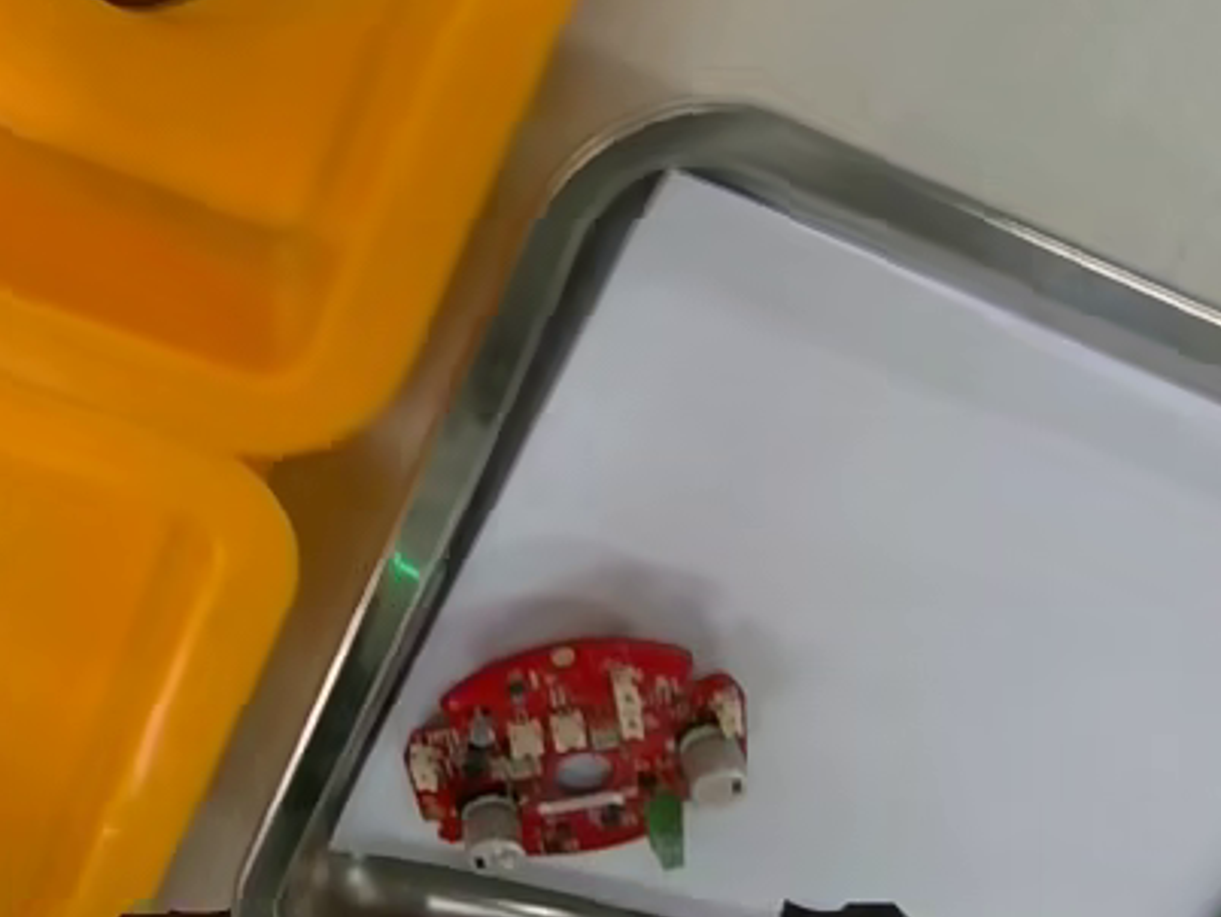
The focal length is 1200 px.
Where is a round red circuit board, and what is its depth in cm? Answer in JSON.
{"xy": [554, 748], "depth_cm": 31.6}
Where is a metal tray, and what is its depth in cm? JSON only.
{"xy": [317, 915], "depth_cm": 32.3}
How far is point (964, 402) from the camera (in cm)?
29.9
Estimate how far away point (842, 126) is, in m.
0.268
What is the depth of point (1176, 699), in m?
0.355
